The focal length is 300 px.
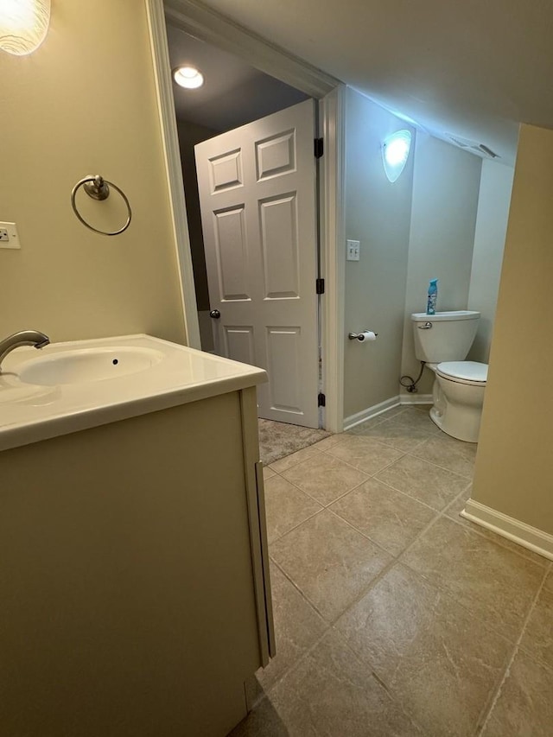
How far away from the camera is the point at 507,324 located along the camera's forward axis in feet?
3.46

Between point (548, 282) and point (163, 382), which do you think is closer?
point (163, 382)

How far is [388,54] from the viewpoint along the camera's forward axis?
105 cm

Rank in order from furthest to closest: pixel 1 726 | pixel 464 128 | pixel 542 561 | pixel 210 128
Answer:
pixel 210 128
pixel 464 128
pixel 542 561
pixel 1 726

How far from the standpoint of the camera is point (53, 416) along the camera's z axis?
0.36 m

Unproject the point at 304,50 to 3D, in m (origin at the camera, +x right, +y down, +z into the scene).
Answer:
(0.12, -1.37, 1.30)

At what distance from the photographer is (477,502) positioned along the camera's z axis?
1245 millimetres

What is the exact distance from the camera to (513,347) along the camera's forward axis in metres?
1.06

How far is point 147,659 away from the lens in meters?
0.50

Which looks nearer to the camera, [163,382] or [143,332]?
[163,382]

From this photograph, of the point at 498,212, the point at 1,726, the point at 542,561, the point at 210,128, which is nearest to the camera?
the point at 1,726

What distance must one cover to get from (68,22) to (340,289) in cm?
145

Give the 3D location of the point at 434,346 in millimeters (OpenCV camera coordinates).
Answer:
(1123, -154, 2154)

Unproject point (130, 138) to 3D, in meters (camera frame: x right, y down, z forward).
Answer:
(-0.51, -0.80, 1.05)

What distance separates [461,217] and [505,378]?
1738 millimetres

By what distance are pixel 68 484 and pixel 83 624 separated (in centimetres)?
22

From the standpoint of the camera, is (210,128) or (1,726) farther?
(210,128)

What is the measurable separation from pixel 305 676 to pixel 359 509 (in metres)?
0.66

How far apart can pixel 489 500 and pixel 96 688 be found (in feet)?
4.45

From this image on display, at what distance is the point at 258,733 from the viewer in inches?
26.9

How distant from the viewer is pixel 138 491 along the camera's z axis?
446 mm

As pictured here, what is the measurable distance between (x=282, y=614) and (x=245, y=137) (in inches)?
90.7

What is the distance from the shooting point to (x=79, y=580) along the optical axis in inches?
16.3
